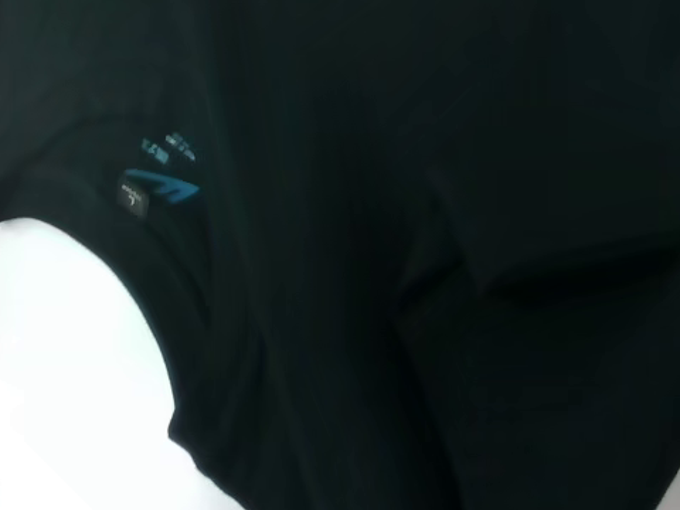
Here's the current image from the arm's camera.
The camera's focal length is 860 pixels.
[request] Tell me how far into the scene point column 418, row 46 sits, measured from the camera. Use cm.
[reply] about 27.7 cm
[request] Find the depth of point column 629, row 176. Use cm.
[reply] about 24.7 cm
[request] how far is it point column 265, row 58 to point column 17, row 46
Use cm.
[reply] about 15.7 cm
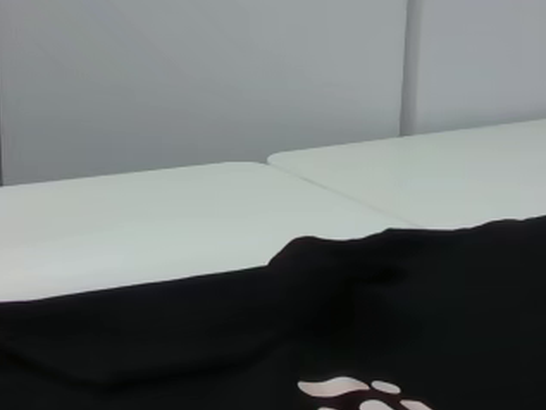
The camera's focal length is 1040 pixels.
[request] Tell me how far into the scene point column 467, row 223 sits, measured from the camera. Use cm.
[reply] about 76.3 cm
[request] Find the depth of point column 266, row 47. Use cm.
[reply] about 97.6 cm
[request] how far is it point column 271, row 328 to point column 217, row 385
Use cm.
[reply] about 6.7 cm
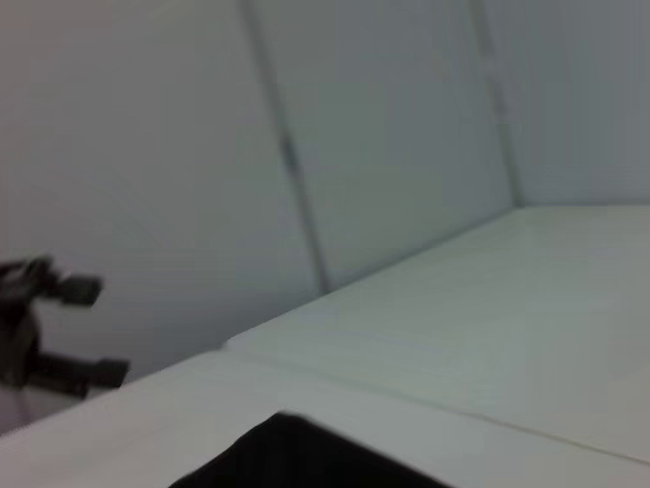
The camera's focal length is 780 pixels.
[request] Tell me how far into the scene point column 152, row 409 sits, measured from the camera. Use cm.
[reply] about 77.2 cm
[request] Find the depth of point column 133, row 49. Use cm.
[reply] about 89.6 cm
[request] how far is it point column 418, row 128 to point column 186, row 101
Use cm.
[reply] about 35.6 cm
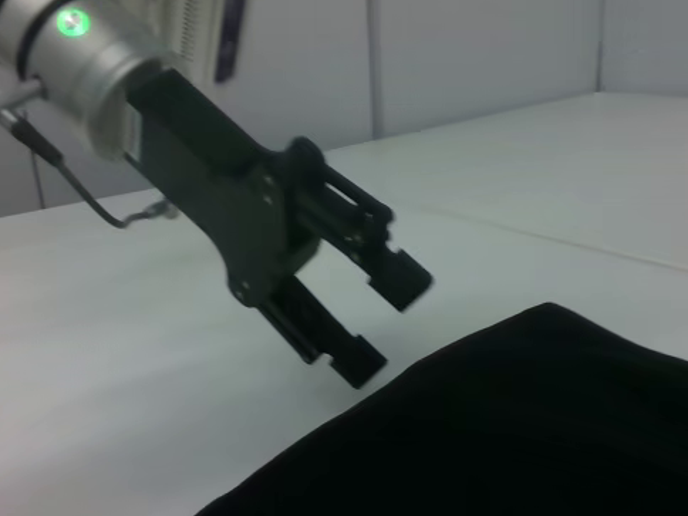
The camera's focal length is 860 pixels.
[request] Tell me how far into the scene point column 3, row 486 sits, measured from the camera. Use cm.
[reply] about 34.6 cm
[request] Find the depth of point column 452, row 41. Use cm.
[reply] about 111.2 cm
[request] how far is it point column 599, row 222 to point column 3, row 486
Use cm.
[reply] about 47.4 cm
